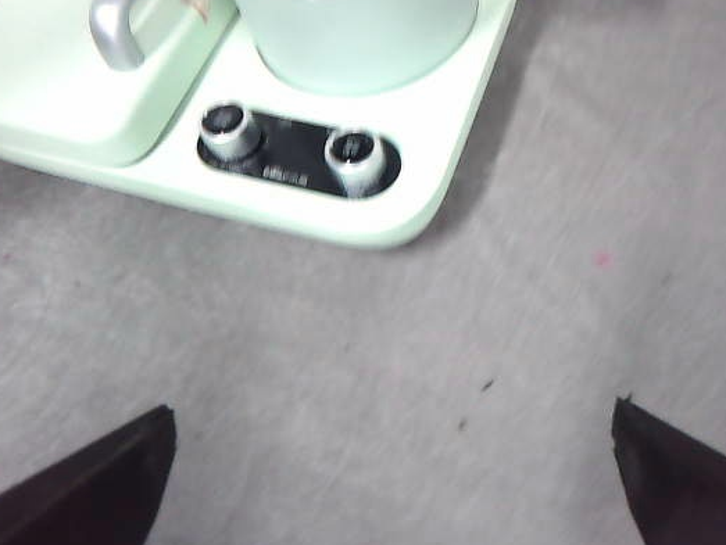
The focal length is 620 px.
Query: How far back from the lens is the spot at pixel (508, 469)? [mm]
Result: It's about 332 millimetres away.
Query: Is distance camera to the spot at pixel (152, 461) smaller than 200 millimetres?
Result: yes
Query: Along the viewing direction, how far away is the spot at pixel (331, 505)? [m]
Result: It's about 0.341 metres away.
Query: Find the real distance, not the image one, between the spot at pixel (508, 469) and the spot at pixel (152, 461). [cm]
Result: Just about 25.7 centimetres.
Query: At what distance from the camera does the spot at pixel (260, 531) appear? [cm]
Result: About 34.2 centimetres.
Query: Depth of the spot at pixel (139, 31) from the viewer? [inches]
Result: It's roughly 15.4 inches from the lens.
